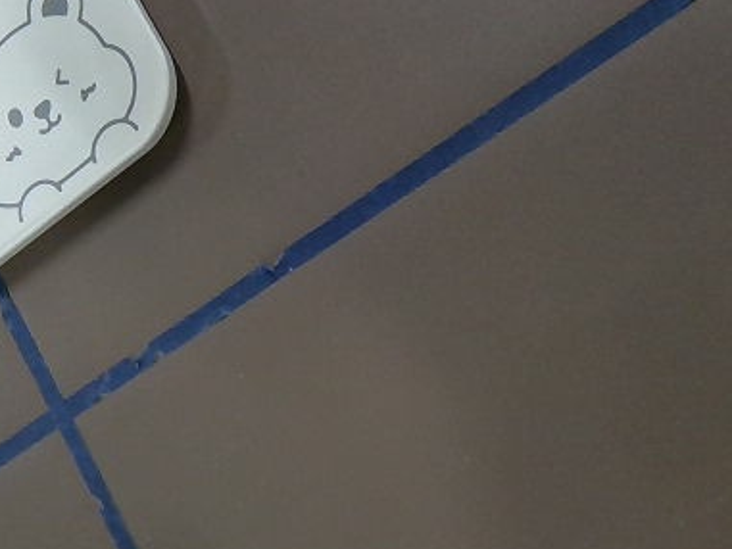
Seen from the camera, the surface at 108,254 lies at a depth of 0.40 m.
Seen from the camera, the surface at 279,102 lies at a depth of 0.37 m.
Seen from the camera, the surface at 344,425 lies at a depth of 0.37 m.
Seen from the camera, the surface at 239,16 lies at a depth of 0.37 m.
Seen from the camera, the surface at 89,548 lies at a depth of 0.41 m.
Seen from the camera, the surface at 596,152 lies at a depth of 0.33 m.
